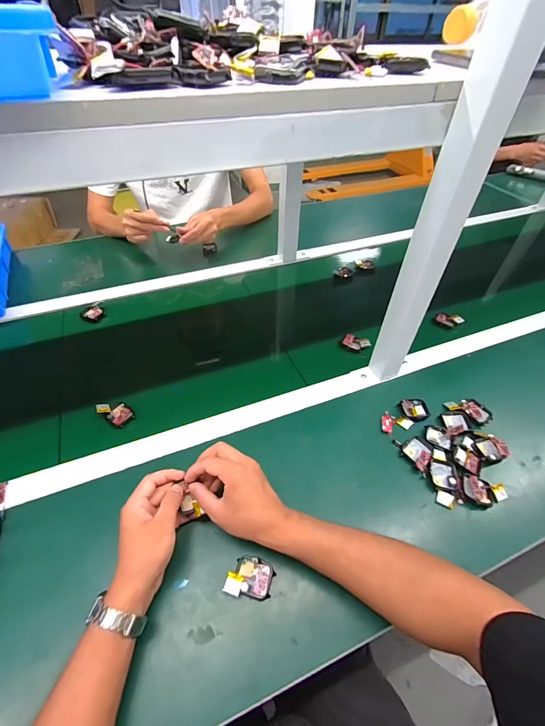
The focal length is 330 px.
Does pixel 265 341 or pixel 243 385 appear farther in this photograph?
pixel 265 341

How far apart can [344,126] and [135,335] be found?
105.3 cm

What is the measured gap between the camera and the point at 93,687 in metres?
0.291

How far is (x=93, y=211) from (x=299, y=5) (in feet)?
2.292

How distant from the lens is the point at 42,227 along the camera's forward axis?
6.583 feet

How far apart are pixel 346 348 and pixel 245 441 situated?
27.8 cm

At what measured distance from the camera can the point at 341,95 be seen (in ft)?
0.992

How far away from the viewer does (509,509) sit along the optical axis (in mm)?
451

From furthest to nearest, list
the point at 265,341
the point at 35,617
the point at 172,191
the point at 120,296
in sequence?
the point at 265,341, the point at 172,191, the point at 120,296, the point at 35,617

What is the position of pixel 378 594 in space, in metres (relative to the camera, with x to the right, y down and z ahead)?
(0.109, 0.237, 0.340)

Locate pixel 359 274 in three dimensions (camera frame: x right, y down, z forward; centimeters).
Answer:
(22.0, -22.5, 84.0)

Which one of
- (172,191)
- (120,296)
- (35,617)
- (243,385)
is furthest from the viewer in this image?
(172,191)

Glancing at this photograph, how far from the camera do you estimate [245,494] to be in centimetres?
37.5

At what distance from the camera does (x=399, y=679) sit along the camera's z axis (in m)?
0.804

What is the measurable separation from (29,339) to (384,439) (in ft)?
2.516

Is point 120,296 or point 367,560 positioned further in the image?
point 120,296

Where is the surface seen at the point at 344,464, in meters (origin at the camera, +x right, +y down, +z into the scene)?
(0.105, 0.149, 0.487)

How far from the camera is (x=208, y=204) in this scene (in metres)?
1.010

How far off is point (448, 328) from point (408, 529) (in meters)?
0.432

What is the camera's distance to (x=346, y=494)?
459 mm

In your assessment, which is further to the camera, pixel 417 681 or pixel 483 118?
pixel 417 681

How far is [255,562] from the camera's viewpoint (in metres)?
0.397

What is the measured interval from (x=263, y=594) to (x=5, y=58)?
1.660 feet
